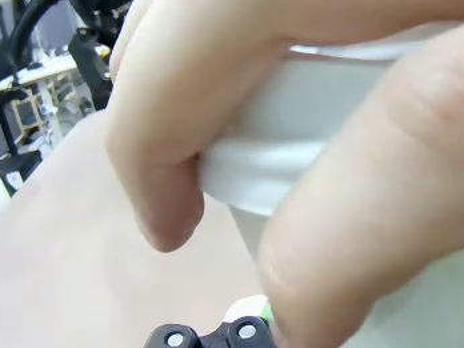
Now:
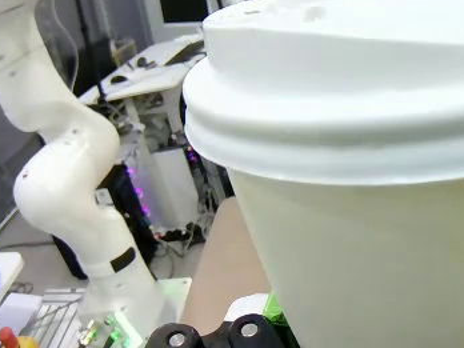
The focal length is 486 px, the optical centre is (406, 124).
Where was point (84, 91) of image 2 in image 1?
[0, 79]
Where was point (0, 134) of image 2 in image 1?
out of view
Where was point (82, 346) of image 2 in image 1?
out of view
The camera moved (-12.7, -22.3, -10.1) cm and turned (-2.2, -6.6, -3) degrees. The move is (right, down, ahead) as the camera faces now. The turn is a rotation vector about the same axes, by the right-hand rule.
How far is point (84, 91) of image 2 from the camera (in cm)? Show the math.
In image 1: (0, 79)
Lens distortion: too large to triangulate
Depth by eye ≈ 212.1 cm
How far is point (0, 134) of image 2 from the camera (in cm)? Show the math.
In image 1: out of view, so can't triangulate
Depth by eye ≈ 299.6 cm
